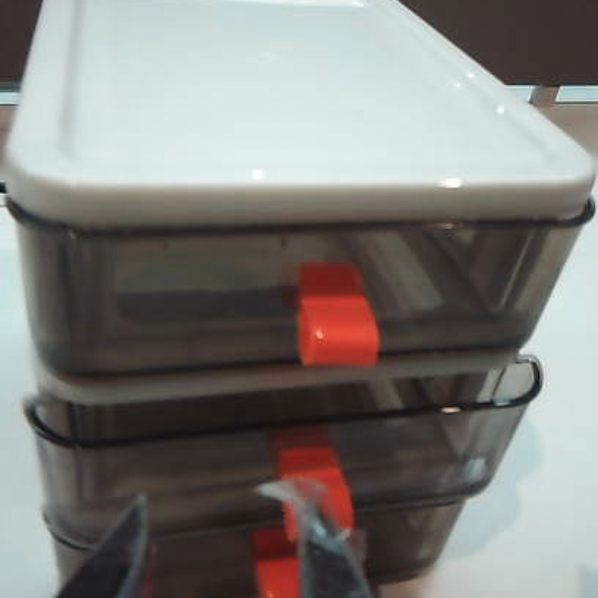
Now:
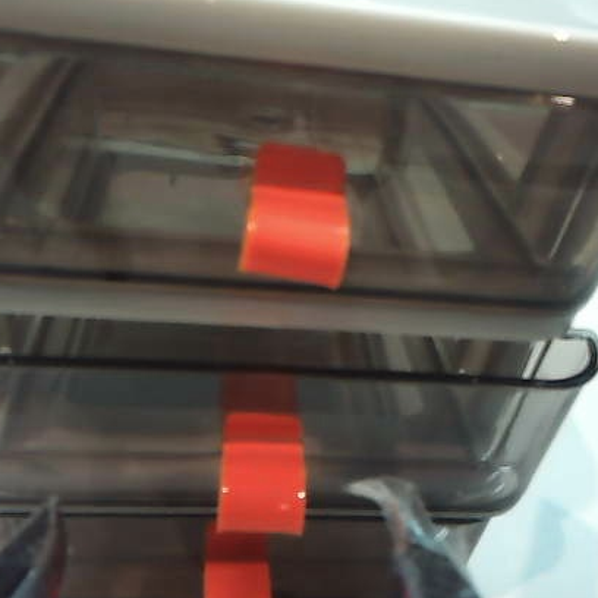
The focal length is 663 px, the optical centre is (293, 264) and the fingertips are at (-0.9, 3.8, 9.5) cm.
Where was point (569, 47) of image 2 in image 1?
[504, 188]
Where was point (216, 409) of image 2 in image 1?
[267, 452]
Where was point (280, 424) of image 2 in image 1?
[319, 455]
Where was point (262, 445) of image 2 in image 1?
[306, 470]
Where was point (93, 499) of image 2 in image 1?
[173, 528]
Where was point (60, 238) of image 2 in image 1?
[153, 347]
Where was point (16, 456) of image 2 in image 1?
[112, 503]
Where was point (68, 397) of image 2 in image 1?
[152, 456]
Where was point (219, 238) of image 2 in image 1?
[268, 330]
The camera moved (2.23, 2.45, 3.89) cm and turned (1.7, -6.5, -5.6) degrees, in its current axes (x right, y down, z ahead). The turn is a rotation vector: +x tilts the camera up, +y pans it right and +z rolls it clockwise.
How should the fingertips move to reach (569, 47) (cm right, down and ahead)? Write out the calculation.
Match in image 1: (504, 188)
Lens distortion: small
Corrected for the turn = (504, 188) rotated by (-1.7, 6.5, 5.6) degrees = (595, 230)
Parallax in y = 230 - 47 = 183 px
Pixels from centre = 230 - 264 = -34 px
Depth = (focal length * move down - pixels from centre * move ahead) / parallax = (663 * 2.45 - (-34) * 3.89) / 183 = (1624.35 - (-132.26)) / 183 = 1756.61 / 183 = 9.6 cm
Right of the camera = (x - centre x) * depth / focal length = (569 - 293) * 9.6 / 663 = 4.0 cm
Down from the camera = (y - centre y) * depth / focal length = (47 - 264) * 9.6 / 663 = -3.1 cm
Offset = (right, down, depth) - fingertips = (4.0, -3.1, 9.6) - (-0.9, 3.8, 9.5) = (4.9, -6.9, 0.1) cm
Between the fingers? no
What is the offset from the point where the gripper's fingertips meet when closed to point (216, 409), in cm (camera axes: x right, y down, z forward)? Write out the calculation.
Match in image 1: (267, 452)
Lens distortion: small
Corrected for the turn = (267, 452) rotated by (-1.7, 6.5, 5.6) degrees = (323, 474)
Parallax in x = 323 - 216 = 107 px
Pixels from centre = 323 - 293 = 30 px
Depth = (focal length * move right - pixels from centre * move ahead) / parallax = (663 * 2.23 - 30 * 3.89) / 107 = (1478.49 - 116.7) / 107 = 1361.79 / 107 = 12.7 cm
Right of the camera = (x - centre x) * depth / focal length = (216 - 293) * 12.7 / 663 = -1.5 cm
Down from the camera = (y - centre y) * depth / focal length = (409 - 264) * 12.7 / 663 = 2.8 cm
Offset = (right, down, depth) - fingertips = (-1.5, 2.8, 12.7) - (-0.9, 3.8, 9.5) = (-0.6, -1.0, 3.2) cm
Between the fingers? no
